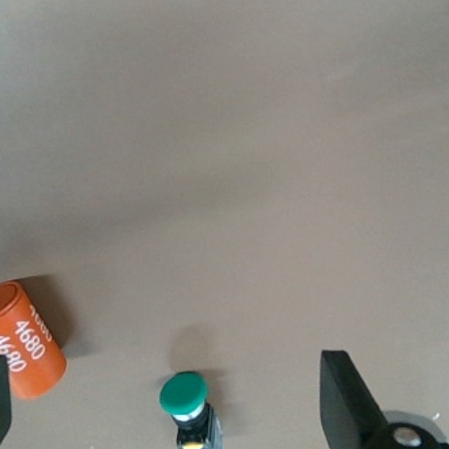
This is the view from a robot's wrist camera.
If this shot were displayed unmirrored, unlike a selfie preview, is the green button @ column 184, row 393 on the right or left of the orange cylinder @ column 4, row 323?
Right

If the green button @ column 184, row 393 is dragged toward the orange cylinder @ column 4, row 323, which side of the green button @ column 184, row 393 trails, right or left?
Right

